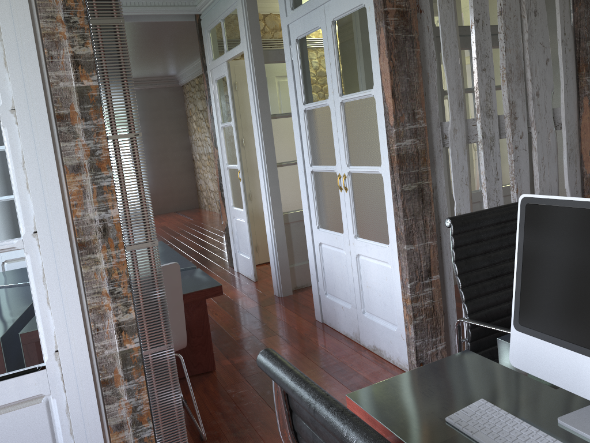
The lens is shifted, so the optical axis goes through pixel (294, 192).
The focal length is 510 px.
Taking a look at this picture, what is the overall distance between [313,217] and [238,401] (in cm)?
138

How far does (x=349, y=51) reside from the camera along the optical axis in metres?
2.96

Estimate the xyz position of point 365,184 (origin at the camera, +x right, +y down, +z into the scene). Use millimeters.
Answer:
(419, -51, 3030)

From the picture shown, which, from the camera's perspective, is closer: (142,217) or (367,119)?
(142,217)

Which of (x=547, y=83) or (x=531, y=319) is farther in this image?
(x=547, y=83)

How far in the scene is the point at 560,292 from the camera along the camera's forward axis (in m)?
1.12

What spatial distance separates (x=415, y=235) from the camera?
229cm

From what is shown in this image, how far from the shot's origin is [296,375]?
86 centimetres

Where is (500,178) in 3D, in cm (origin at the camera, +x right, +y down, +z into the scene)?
(103, -7, 256)

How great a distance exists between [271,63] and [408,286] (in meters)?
2.79

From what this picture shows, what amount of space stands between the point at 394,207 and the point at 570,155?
1.17 metres

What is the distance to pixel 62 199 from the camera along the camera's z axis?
1775 mm

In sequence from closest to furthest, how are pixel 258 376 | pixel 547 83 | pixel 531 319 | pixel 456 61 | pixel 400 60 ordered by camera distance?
pixel 531 319
pixel 400 60
pixel 456 61
pixel 547 83
pixel 258 376

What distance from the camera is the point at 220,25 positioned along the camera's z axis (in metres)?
4.91

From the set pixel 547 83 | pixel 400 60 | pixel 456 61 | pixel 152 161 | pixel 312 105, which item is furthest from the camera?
pixel 152 161

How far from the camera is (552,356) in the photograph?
1.14 m

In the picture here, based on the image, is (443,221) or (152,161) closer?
(443,221)

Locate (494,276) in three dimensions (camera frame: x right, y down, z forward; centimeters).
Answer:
(80, 34, 205)

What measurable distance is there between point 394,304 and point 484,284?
0.98m

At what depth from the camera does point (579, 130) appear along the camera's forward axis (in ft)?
9.23

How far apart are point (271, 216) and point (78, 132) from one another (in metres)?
2.79

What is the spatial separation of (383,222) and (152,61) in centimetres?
738

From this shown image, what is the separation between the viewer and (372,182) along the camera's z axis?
2.96m
